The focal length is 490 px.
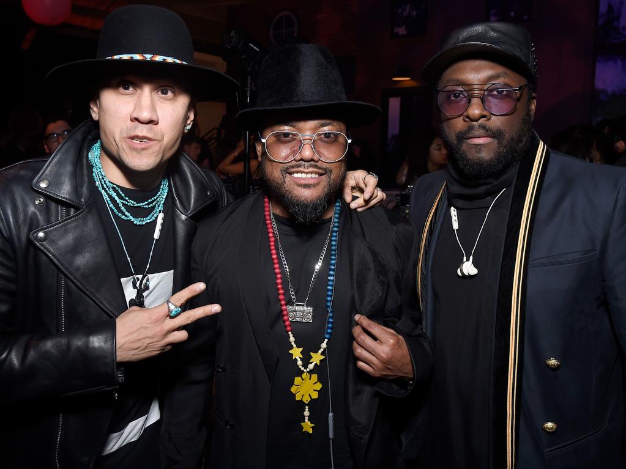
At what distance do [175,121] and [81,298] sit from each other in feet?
2.55

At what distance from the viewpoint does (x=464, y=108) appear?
2029mm

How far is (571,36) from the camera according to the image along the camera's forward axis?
28.0 feet

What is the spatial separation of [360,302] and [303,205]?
457 mm

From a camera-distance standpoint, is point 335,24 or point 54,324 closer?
point 54,324

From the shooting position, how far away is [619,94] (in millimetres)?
8170

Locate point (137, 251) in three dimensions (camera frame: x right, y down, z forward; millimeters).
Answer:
(-722, 68, 2030)

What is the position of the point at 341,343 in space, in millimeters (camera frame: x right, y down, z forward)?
(114, 442, 2002)

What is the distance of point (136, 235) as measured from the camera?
204 centimetres

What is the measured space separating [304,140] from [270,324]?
30.2 inches

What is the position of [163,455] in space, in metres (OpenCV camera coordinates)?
(-0.62, 0.91, 2.03)

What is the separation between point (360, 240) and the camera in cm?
206

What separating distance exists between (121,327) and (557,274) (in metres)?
1.53

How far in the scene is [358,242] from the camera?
2.05 meters

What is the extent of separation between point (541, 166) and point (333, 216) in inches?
34.1

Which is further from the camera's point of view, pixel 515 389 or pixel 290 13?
pixel 290 13

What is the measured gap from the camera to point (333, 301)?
2025 mm

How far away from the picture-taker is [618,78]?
816 centimetres

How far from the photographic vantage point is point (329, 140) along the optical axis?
2.05 m

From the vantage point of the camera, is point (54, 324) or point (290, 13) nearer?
point (54, 324)

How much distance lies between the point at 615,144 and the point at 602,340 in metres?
3.40
